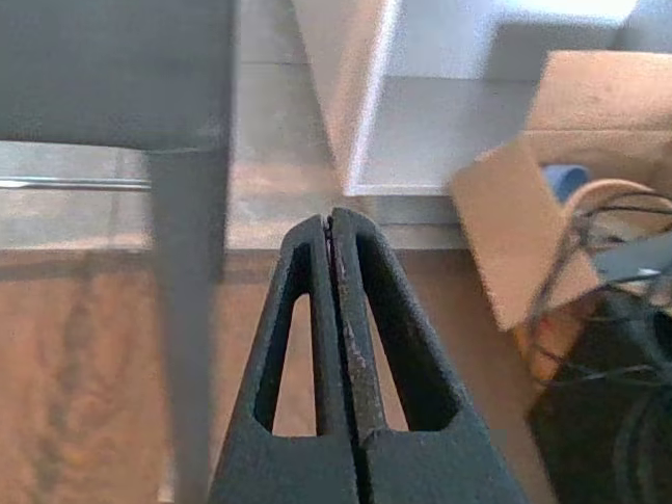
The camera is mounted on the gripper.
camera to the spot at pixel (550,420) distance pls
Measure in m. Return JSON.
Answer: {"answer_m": 0.837}
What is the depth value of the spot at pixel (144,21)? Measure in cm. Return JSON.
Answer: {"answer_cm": 29.0}
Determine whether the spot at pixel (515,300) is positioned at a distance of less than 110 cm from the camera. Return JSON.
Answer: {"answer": true}
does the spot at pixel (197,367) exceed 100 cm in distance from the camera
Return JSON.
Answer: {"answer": false}
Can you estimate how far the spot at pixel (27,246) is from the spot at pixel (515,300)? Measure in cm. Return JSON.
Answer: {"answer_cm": 70.4}
